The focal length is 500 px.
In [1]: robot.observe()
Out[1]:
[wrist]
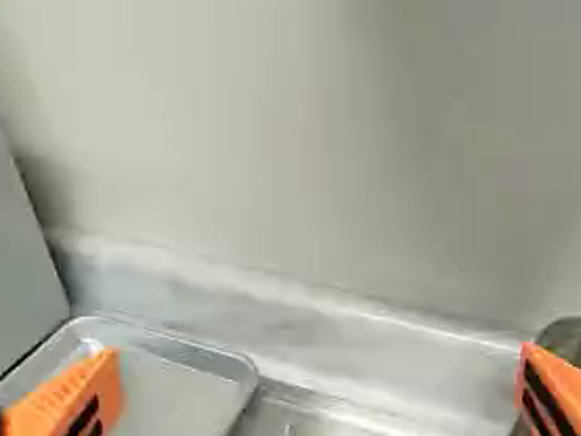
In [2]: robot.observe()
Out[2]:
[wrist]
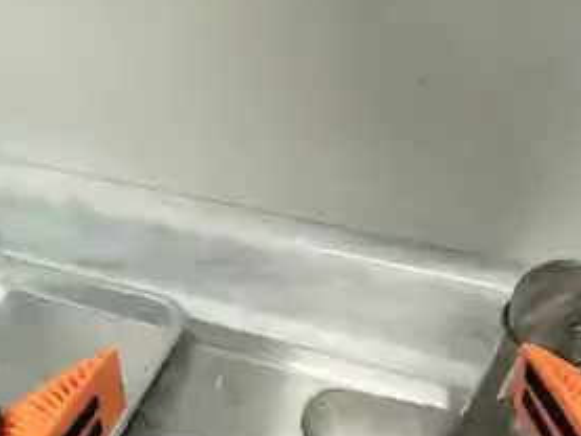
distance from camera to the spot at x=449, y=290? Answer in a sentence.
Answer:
Measured from the camera, the spot at x=449, y=290 is 35.3 centimetres away.
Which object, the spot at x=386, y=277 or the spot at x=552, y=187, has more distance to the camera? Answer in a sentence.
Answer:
Between the spot at x=386, y=277 and the spot at x=552, y=187, the more distant from the lens is the spot at x=386, y=277.
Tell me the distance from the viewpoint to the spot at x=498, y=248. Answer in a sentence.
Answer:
The range from the camera to the spot at x=498, y=248 is 34.7 centimetres.
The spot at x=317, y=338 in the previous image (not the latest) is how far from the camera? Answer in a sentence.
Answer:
The spot at x=317, y=338 in the previous image (not the latest) appears at a camera distance of 48.9 centimetres.
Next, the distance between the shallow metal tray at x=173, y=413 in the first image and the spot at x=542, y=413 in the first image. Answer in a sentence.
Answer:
The vector from the shallow metal tray at x=173, y=413 in the first image to the spot at x=542, y=413 in the first image has a length of 40.3 centimetres.
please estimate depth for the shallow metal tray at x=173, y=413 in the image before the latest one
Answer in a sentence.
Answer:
Seen from the camera, the shallow metal tray at x=173, y=413 in the image before the latest one lies at a depth of 48.2 centimetres.
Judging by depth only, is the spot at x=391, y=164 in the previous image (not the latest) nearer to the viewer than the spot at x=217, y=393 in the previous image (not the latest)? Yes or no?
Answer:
Yes
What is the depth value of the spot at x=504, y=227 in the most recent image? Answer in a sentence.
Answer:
From the lens, the spot at x=504, y=227 in the most recent image is about 33.4 centimetres away.
